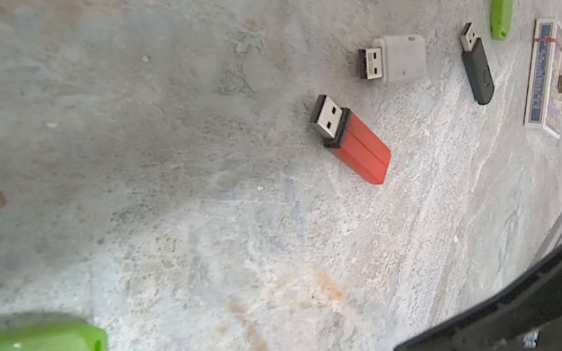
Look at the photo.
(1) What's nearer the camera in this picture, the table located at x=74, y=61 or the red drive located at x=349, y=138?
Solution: The table.
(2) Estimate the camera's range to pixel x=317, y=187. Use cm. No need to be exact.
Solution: 19 centimeters.
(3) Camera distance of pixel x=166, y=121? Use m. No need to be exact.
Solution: 0.14 meters.
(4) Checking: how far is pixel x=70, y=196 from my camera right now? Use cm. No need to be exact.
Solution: 13 centimeters.
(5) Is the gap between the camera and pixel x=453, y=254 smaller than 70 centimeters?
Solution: Yep.
